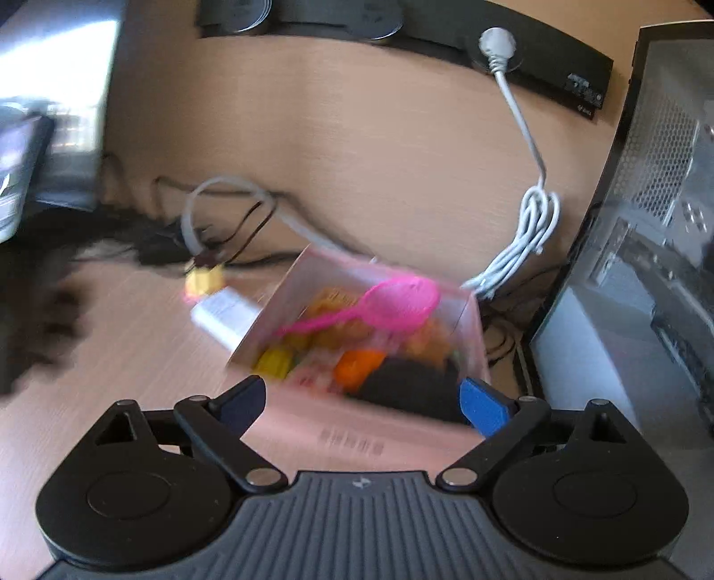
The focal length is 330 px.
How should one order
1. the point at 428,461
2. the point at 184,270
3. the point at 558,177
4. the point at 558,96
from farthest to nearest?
the point at 184,270, the point at 558,177, the point at 558,96, the point at 428,461

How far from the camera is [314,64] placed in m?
0.306

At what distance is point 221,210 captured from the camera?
1.398 feet

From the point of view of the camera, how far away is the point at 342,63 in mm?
302

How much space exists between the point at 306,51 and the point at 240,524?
41.4 centimetres

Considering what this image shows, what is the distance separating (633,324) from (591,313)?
79mm

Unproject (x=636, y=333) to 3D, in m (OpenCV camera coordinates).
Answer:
(0.284, 0.031, 0.260)

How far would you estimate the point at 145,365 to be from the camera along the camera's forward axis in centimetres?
26.4

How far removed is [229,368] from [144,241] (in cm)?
28.7

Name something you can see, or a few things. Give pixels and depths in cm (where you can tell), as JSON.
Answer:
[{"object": "pink box", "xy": [357, 440], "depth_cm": 22.7}, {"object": "pink strainer scoop", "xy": [397, 301], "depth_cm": 34.6}, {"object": "white packet", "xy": [226, 317], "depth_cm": 31.9}, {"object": "computer case", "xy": [647, 223]}, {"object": "coiled white cable", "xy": [522, 241]}]

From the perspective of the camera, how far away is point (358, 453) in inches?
9.40

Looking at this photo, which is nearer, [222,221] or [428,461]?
[428,461]

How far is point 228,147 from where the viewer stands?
377 millimetres

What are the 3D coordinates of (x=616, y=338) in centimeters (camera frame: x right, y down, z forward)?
(23.2, 3.2, 24.0)

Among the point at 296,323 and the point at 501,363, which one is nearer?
the point at 296,323

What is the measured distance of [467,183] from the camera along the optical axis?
1.172 ft

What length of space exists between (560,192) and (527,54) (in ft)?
0.558

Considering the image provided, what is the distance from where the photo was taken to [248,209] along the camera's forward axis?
42.0 centimetres
